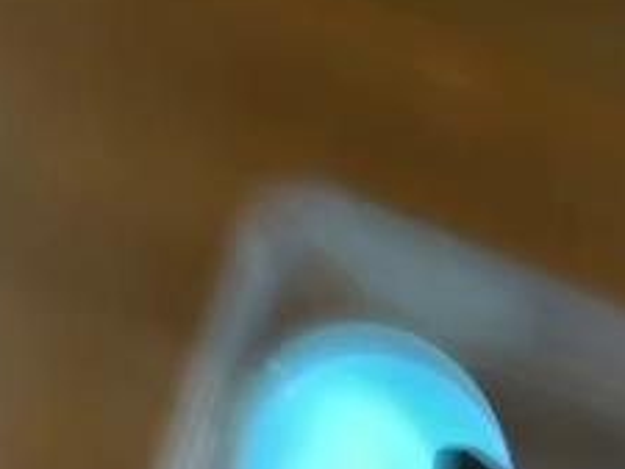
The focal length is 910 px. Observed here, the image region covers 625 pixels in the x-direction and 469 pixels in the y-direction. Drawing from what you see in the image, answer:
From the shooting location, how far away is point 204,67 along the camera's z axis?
19.62 inches

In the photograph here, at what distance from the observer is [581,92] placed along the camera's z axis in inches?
22.47

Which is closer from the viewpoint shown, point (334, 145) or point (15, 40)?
point (15, 40)

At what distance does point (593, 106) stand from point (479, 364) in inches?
7.33

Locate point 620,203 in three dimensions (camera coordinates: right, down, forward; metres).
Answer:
(0.171, -0.019, 0.549)

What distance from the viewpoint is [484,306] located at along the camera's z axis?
0.496 metres

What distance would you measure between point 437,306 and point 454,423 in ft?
0.272

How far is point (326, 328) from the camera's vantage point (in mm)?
465

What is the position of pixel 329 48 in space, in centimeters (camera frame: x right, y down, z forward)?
(0.8, -10.8, 52.8)

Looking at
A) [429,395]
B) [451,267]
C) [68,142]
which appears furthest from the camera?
[451,267]

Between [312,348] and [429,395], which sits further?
[312,348]

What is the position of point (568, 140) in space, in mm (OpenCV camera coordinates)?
(145, -56, 554)

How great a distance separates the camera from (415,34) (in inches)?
21.63

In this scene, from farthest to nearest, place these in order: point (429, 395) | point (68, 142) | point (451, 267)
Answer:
point (451, 267), point (68, 142), point (429, 395)

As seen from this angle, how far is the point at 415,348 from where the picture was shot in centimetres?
47.6

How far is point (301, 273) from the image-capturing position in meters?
0.472

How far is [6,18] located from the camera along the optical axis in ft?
1.546

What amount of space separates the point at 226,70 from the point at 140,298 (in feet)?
0.467

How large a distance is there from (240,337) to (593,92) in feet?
0.895

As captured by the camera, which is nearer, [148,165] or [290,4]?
[148,165]

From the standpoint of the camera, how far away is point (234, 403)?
17.25 inches

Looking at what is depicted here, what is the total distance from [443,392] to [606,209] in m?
0.186

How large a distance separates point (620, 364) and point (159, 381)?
0.792 feet
